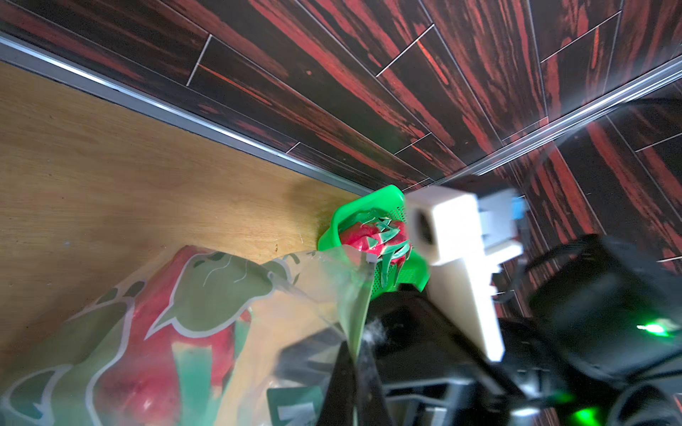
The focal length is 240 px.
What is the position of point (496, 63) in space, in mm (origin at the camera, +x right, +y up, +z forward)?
(268, 261, 438)

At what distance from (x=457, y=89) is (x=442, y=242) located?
0.48 m

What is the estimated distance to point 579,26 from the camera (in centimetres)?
40.5

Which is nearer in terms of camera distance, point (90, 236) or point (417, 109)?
point (90, 236)

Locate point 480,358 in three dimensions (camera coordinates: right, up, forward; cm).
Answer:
(6.7, -6.9, 12.2)

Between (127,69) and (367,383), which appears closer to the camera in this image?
(367,383)

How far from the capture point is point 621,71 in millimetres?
521

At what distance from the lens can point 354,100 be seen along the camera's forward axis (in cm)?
45.9

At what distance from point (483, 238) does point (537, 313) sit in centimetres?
8.4

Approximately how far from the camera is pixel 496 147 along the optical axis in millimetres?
715

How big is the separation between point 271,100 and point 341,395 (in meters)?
0.45

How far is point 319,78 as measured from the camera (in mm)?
401

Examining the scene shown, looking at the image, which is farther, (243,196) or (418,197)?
(243,196)

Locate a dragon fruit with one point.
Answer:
[147, 369]

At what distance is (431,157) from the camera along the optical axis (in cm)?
69.7

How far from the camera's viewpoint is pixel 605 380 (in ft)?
0.40

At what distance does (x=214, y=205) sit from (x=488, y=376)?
416mm

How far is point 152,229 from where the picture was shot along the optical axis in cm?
32.5
